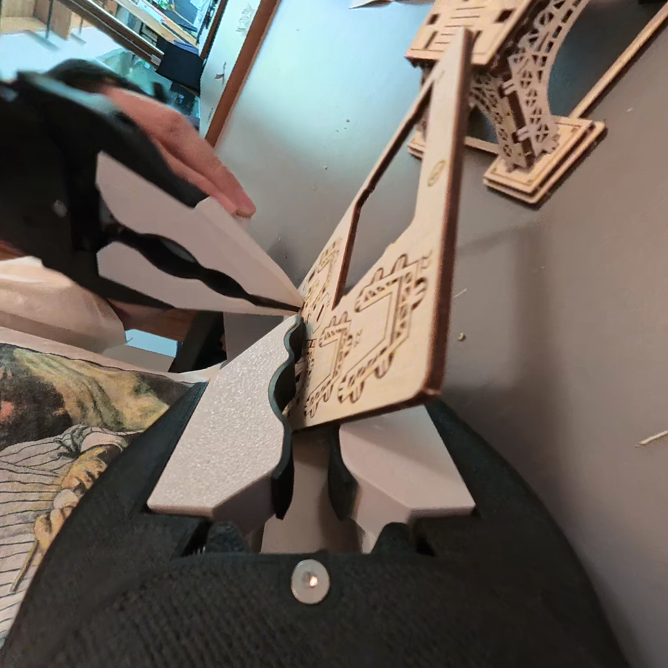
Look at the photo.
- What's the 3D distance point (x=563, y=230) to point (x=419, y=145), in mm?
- 85 millimeters.
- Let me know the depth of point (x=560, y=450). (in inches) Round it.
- 3 inches.
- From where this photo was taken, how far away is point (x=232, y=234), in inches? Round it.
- 6 inches.
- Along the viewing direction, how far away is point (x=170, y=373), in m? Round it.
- 0.34 meters.
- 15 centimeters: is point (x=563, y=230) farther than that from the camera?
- No.
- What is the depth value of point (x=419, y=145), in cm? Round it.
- 16 centimeters.
